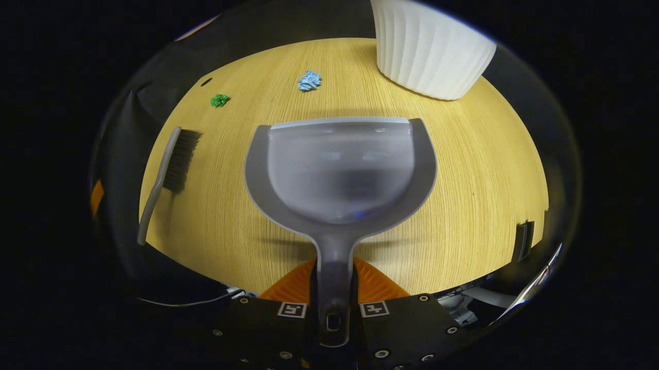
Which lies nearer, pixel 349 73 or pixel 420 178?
pixel 420 178

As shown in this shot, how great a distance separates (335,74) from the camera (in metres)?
0.24

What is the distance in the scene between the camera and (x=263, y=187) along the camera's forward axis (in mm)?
166

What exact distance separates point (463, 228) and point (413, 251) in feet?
0.26

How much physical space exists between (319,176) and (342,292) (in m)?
0.13

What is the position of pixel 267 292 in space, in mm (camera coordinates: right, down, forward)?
(-42, 78, 84)

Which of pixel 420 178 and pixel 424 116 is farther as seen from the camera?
pixel 424 116

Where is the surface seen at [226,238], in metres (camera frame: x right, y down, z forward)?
(-0.151, 0.082, 0.196)

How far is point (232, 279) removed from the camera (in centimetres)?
18.1

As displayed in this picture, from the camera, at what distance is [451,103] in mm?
198

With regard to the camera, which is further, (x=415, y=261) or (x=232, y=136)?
(x=232, y=136)

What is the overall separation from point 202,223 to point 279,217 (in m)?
0.18

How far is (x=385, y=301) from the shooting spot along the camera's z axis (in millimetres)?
67

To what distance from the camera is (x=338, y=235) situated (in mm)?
130

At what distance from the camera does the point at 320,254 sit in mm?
120

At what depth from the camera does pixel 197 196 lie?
219mm

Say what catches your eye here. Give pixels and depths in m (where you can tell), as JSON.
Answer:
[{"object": "grey dustpan", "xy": [340, 164], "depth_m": 0.182}, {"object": "white ribbed bin", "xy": [430, 51]}, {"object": "wooden desk", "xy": [463, 169], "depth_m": 0.174}]

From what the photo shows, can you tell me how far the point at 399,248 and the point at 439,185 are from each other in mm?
101
